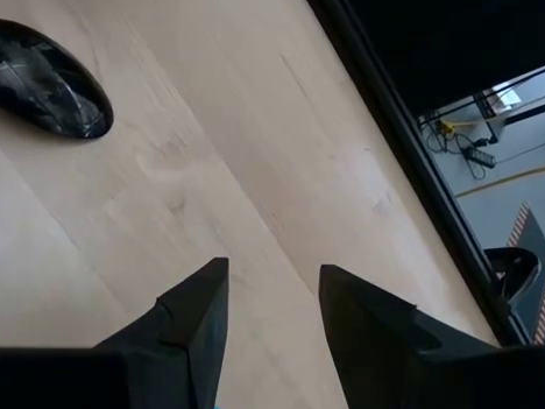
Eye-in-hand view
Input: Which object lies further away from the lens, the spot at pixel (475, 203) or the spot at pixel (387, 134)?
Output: Farther: the spot at pixel (475, 203)
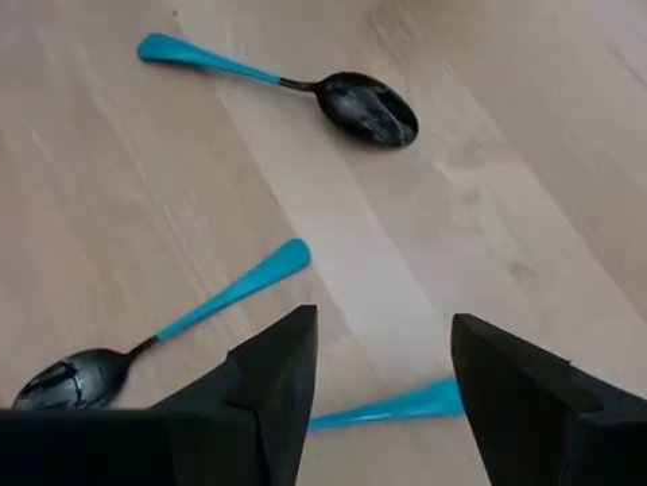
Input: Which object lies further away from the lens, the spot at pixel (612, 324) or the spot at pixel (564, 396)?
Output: Farther: the spot at pixel (612, 324)
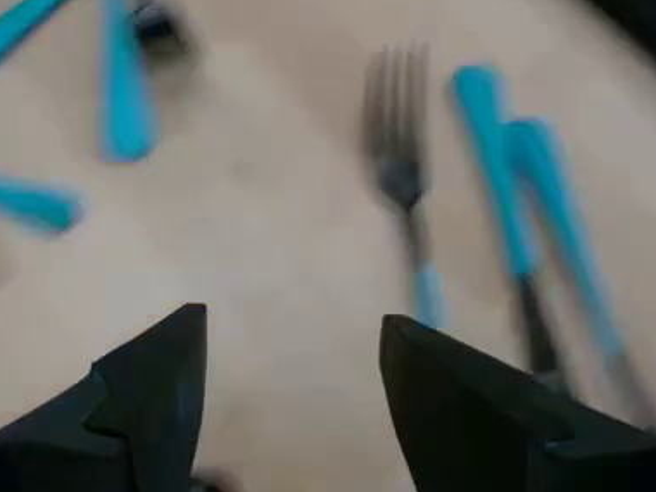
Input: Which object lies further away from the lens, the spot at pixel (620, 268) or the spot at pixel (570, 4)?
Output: Farther: the spot at pixel (570, 4)
